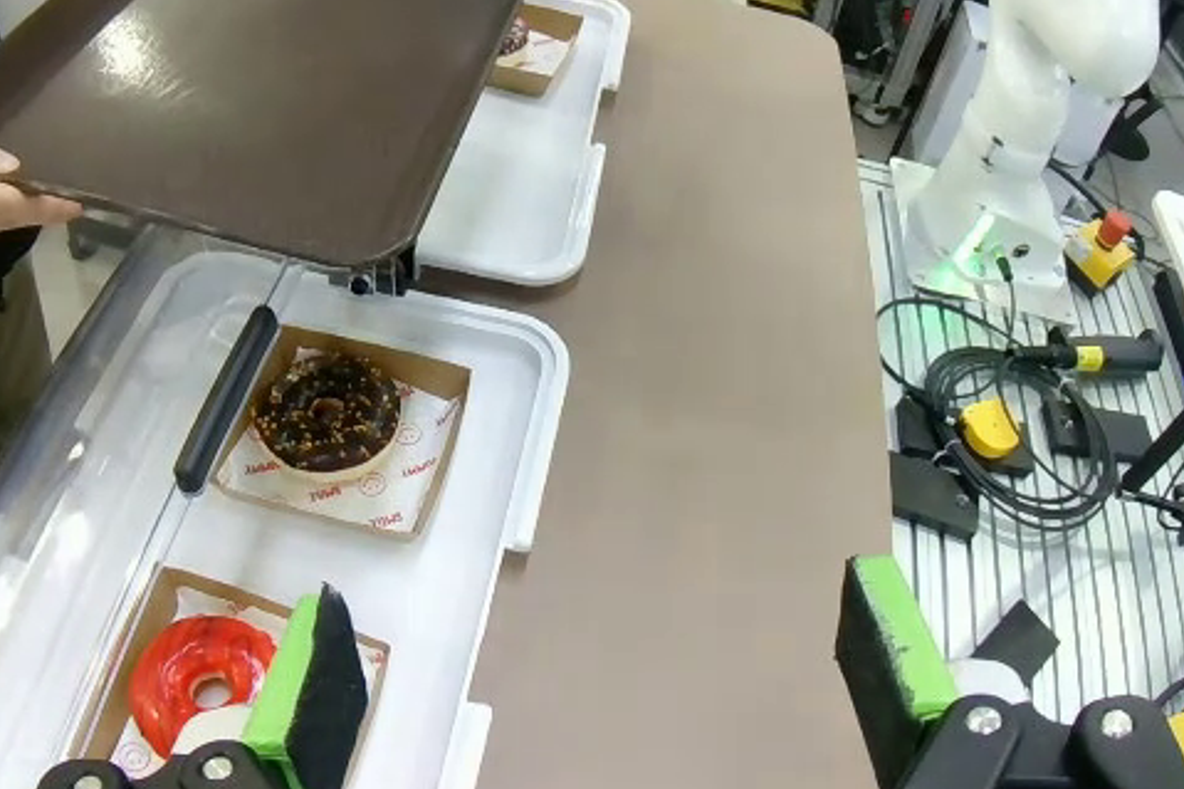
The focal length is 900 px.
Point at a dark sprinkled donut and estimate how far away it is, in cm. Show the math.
Pixel: (329, 414)
Endpoints: (255, 413), (399, 413)
Apparent size = 399 − 255 = 144 px
Real size ≈ 9.4 cm
Distance from the camera = focal length × real size / apparent size = 900 × 9.4 / 144 = 58.8 cm
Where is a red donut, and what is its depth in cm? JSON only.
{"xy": [191, 651], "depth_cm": 44.0}
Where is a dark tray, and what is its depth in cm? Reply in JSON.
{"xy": [258, 75], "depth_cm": 51.2}
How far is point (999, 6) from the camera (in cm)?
82.1
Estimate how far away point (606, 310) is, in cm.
68.3
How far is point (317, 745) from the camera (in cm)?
10.9
